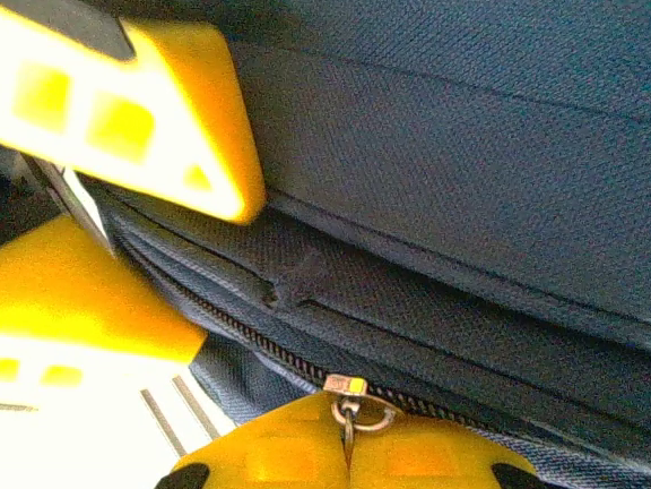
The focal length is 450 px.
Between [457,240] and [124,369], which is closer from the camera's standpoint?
[457,240]

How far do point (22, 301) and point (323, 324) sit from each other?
0.245ft

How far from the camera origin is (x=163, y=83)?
7.0 cm

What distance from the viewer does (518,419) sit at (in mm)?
65

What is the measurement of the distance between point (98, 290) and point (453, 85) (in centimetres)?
9.9

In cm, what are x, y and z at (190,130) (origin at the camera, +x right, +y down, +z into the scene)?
(-2.2, -1.9, 7.5)

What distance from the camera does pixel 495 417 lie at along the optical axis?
6.7cm

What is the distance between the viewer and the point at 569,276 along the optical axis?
0.200 feet

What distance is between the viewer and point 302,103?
8.4 cm

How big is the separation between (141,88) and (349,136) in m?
0.035

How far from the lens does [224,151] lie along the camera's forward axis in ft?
0.259

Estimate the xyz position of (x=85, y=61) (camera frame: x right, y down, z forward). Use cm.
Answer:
(-3.6, -2.7, 6.7)

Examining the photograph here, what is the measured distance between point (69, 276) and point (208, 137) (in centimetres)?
6.6

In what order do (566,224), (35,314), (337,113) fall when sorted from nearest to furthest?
1. (566,224)
2. (337,113)
3. (35,314)

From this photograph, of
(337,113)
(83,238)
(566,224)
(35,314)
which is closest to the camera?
(566,224)

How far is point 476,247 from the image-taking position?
0.224ft

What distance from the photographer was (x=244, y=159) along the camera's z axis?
0.083 m

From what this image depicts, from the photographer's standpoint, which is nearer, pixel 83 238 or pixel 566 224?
pixel 566 224

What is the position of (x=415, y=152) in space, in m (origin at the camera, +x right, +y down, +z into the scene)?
(0.015, -0.015, 0.075)

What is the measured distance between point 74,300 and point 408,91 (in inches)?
3.67

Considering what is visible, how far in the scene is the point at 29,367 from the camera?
0.338ft

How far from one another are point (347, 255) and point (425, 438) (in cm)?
3.4

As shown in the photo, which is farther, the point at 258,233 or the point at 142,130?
the point at 258,233
